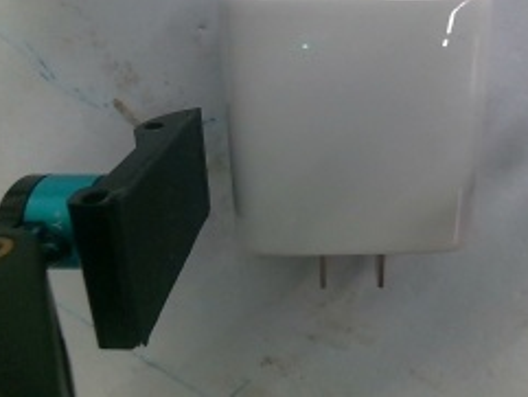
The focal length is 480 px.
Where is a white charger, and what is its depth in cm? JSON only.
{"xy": [353, 62], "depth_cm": 7.8}
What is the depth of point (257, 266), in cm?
12.3
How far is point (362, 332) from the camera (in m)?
0.129
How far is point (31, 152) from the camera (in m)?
0.112
